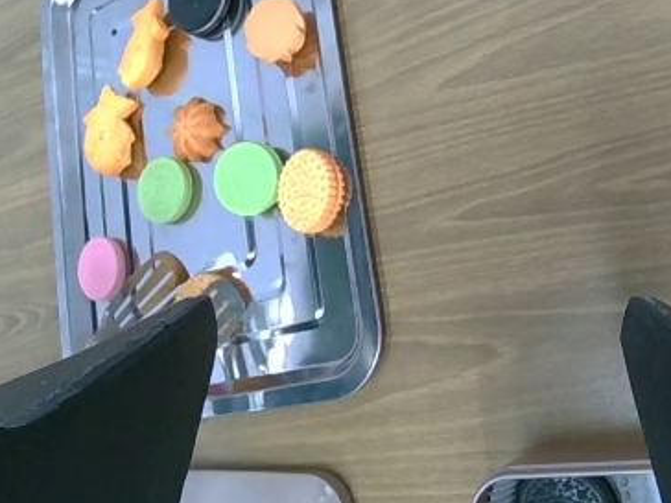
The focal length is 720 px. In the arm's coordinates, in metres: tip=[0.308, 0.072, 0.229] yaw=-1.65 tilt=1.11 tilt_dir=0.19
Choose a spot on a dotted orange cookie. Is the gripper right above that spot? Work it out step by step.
Dotted orange cookie: at (312, 183)
Going straight down, the gripper lands at: (634, 332)
Offset right in the picture ≈ -0.165 m
Offset up in the picture ≈ 0.084 m
Picture right, in the arm's axes = (cos(yaw), sin(yaw)) = (cos(-1.65), sin(-1.65)) = (-0.079, -0.997)
Picture up, in the arm's axes = (-sin(yaw), cos(yaw)) = (0.997, -0.079)
Move = offset right × picture right + offset up × picture up = -0.165 × (-0.079, -0.997) + 0.084 × (0.997, -0.079) = (0.097, 0.158) m
Goal = tip + move = (0.308, 0.072) + (0.097, 0.158) = (0.405, 0.230) m
Length of the move = √(0.097² + 0.158²) = 0.185 m
Lined up (within 0.02 m)? 0.185 ≥ 0.02, so no
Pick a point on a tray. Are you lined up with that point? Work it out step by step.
Tray: at (308, 343)
Going straight down, the gripper lands at: (634, 332)
Offset right in the picture ≈ -0.184 m
Offset up in the picture ≈ -0.004 m
Picture right, in the arm's axes = (cos(yaw), sin(yaw)) = (cos(-1.65), sin(-1.65)) = (-0.079, -0.997)
Picture up, in the arm's axes = (-sin(yaw), cos(yaw)) = (0.997, -0.079)
Move = offset right × picture right + offset up × picture up = -0.184 × (-0.079, -0.997) + (-0.004) × (0.997, -0.079) = (0.011, 0.184) m
Goal = tip + move = (0.308, 0.072) + (0.011, 0.184) = (0.319, 0.256) m
Length of the move = √(0.011² + 0.184²) = 0.184 m
Lined up (within 0.02 m)? 0.184 ≥ 0.02, so no
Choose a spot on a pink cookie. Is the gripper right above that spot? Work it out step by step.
Pink cookie: at (104, 255)
Going straight down, the gripper lands at: (634, 332)
Offset right in the picture ≈ -0.351 m
Offset up in the picture ≈ 0.056 m
Picture right, in the arm's axes = (cos(yaw), sin(yaw)) = (cos(-1.65), sin(-1.65)) = (-0.079, -0.997)
Picture up, in the arm's axes = (-sin(yaw), cos(yaw)) = (0.997, -0.079)
Move = offset right × picture right + offset up × picture up = -0.351 × (-0.079, -0.997) + 0.056 × (0.997, -0.079) = (0.084, 0.346) m
Goal = tip + move = (0.308, 0.072) + (0.084, 0.346) = (0.392, 0.418) m
Length of the move = √(0.084² + 0.346²) = 0.356 m
Lined up (within 0.02 m)? 0.356 ≥ 0.02, so no
